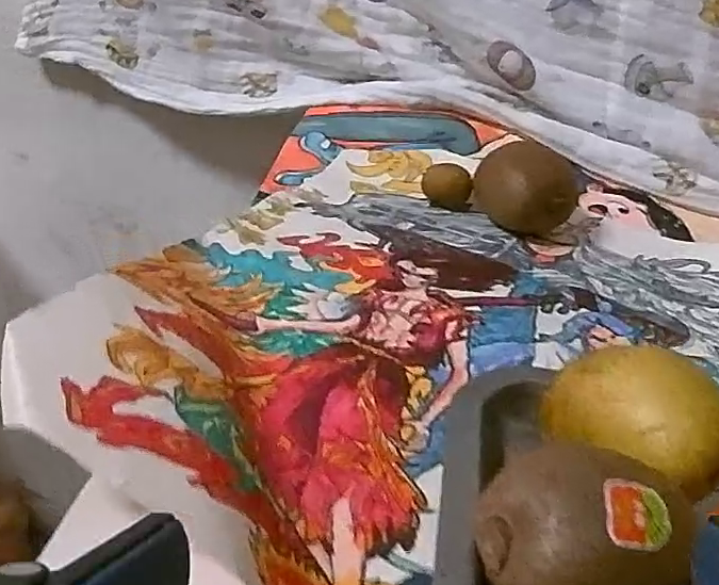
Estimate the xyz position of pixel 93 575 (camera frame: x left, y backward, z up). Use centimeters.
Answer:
(3.9, -10.3, -4.0)

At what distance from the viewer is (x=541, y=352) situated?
0.33 metres

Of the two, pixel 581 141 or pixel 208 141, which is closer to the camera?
pixel 581 141

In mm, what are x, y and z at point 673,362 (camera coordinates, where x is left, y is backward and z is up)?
(-102, -242, -23)

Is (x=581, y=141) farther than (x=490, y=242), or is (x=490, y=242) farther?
(x=581, y=141)

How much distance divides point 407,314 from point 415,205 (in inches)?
5.48

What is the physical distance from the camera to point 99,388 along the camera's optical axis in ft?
0.69

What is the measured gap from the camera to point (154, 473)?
0.19 metres

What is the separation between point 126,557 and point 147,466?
0.287 ft

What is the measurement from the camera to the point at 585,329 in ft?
1.19

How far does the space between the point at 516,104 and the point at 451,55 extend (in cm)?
5.8

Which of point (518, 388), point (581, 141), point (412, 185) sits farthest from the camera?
point (581, 141)

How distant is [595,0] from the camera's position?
493 mm

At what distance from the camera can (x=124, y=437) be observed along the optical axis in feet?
0.65

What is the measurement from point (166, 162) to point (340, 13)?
21.6 centimetres

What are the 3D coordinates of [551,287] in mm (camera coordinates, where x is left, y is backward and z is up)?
(-98, -395, 3)

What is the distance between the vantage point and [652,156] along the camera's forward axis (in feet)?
1.70

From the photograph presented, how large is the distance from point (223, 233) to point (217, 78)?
0.926 ft

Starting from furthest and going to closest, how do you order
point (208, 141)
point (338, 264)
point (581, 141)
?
point (208, 141) → point (581, 141) → point (338, 264)

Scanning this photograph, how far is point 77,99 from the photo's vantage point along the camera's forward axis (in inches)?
26.54

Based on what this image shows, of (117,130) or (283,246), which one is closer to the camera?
(283,246)

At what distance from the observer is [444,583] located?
0.20m

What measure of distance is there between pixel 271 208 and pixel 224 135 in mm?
274
